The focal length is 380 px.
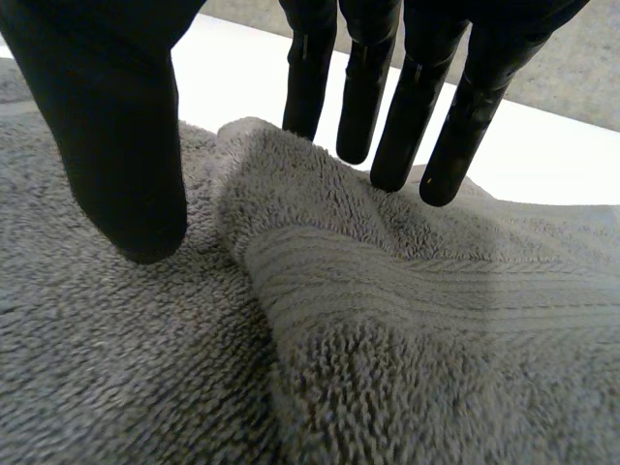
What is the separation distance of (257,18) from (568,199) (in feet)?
1.99

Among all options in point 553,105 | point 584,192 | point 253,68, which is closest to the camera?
point 584,192

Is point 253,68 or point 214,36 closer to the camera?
point 253,68

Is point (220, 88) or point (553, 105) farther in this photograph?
point (553, 105)

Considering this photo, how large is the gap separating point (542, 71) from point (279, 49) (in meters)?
0.35

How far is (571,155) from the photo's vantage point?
1.121 ft

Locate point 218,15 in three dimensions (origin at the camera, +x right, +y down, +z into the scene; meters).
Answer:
(-0.164, -0.400, 0.706)

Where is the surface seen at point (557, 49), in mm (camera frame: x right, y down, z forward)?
(315, -226, 475)

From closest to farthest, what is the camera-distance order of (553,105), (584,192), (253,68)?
(584,192) < (253,68) < (553,105)

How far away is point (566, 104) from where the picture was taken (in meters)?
0.49

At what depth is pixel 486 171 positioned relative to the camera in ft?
0.88

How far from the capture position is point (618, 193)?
0.909 feet

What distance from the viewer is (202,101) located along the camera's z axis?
0.28m

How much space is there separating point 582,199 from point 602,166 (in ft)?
0.36

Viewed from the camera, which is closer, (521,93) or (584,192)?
(584,192)

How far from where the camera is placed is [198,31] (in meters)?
0.53

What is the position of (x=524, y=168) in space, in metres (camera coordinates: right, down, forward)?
(0.165, -0.046, 0.287)

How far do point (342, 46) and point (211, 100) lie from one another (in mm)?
393

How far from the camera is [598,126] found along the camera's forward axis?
0.48 meters

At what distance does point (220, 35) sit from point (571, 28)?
452mm

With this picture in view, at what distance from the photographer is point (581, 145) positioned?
14.90 inches

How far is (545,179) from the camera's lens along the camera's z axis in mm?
274

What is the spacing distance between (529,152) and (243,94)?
0.809ft
